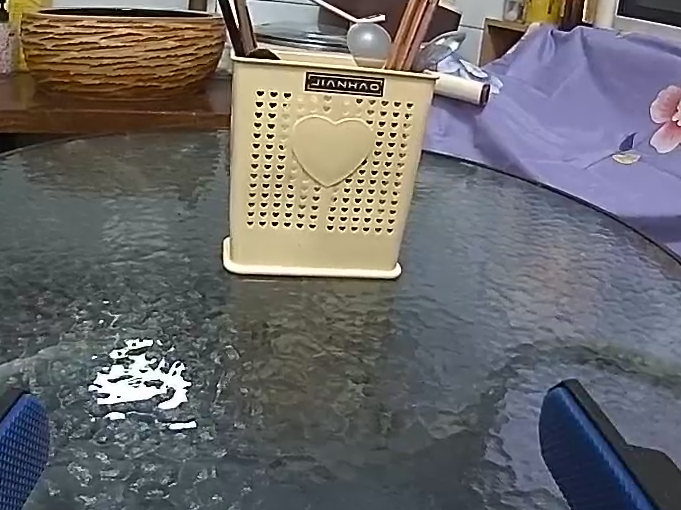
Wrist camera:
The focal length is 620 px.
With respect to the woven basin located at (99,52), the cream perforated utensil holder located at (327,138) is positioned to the right in the frame.
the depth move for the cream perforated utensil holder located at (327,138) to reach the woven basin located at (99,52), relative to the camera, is farther
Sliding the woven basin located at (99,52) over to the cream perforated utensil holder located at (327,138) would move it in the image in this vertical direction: down.
